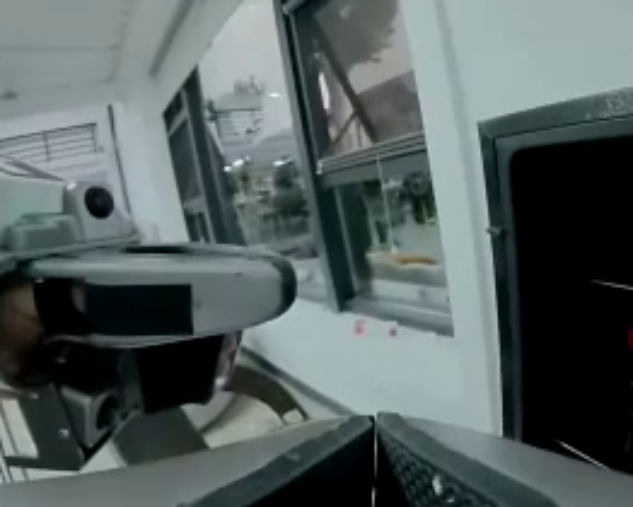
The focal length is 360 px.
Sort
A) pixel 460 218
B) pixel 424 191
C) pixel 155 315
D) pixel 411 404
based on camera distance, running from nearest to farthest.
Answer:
pixel 155 315 < pixel 460 218 < pixel 411 404 < pixel 424 191

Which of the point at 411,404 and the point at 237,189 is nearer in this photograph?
the point at 411,404

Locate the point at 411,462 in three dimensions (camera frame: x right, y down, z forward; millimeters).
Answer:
(23, 54, 85)

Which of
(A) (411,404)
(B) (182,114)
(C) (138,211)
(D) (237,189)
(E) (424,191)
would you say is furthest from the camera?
(C) (138,211)

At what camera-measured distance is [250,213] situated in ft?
8.363

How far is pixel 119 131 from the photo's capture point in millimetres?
3888

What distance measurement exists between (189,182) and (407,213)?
245.8cm

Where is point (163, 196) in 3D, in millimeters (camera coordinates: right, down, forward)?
(-1527, -549, 3535)

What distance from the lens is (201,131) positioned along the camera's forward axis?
2771 mm

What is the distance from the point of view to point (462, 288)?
0.791 meters

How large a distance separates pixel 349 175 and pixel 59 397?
1.386 m

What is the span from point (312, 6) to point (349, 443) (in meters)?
1.737

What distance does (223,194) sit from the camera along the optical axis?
2.812 metres

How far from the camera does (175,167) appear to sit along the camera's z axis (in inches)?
137.43

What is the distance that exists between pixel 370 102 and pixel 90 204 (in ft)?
4.356

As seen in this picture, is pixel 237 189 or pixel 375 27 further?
pixel 237 189

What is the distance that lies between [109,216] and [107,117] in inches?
184.28

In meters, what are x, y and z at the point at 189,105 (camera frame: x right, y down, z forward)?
(-1.027, -1.160, 2.747)

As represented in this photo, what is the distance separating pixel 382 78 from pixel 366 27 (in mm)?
218

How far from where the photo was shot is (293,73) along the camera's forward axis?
1.519 m

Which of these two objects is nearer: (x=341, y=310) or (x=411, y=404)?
(x=411, y=404)

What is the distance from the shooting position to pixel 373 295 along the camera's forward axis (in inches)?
67.29

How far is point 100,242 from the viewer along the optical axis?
0.175m
